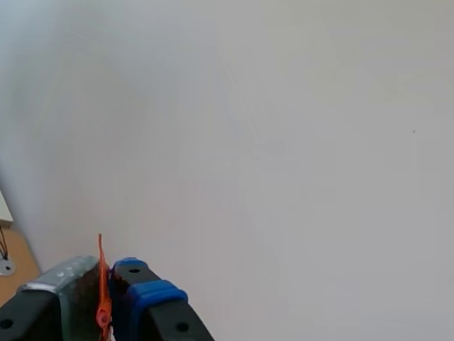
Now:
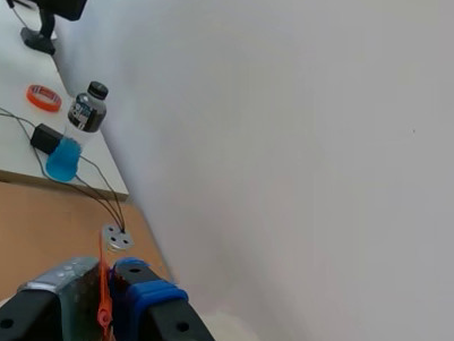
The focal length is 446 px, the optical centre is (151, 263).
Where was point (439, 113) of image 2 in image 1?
[268, 162]
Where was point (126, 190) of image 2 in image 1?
[10, 218]
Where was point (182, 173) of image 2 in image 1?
[64, 203]
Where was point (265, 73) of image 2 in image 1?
[136, 116]
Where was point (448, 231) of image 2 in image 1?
[277, 259]
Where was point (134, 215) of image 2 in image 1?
[17, 243]
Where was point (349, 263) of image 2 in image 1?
[204, 286]
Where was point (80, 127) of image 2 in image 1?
out of view
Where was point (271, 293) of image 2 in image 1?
hidden
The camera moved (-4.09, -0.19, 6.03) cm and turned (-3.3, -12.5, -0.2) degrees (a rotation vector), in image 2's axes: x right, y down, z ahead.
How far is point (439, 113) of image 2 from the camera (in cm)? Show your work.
In image 1: (268, 162)
Lens distortion: too large to triangulate
Estimated depth ≈ 54.2 cm
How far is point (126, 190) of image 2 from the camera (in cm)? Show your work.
In image 1: (10, 218)
Lens distortion: small
Without the rotation = (10, 218) rotated by (3.3, 12.5, 0.2) degrees = (111, 194)
Shift in x = 111 − 126 = -15 px
Pixels from centre = 111 − 151 = -40 px
Depth = (focal length × move right − pixels from centre × move ahead) / shift = (446 × (-4.09) − (-40) × 6.03) / (-15) = (-1824.14 − (-241.2)) / (-15) = -1582.94 / (-15) = 105.5 cm
